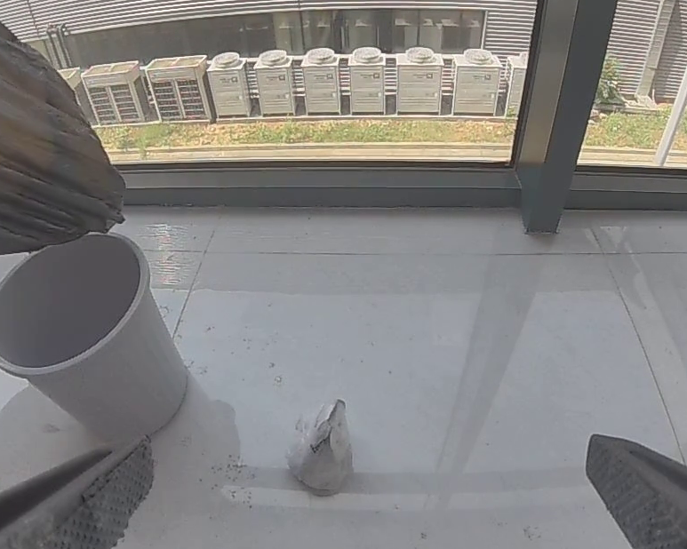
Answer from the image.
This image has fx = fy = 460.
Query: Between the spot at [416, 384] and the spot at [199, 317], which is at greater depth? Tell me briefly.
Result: The spot at [199, 317], by depth.
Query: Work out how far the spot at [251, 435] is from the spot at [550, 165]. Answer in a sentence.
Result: It's about 66.6 cm.
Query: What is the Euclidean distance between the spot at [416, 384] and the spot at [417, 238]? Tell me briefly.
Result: Roughly 31.6 cm.
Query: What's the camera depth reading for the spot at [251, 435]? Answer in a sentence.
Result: The camera is 64.1 cm from the spot at [251, 435].
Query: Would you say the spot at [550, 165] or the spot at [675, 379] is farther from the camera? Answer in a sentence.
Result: That's the spot at [550, 165].
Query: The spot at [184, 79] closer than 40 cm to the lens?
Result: no
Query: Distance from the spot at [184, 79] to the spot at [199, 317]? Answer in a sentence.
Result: The distance is about 48.1 cm.
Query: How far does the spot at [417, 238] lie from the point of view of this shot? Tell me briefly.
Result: Estimated at 89.1 cm.
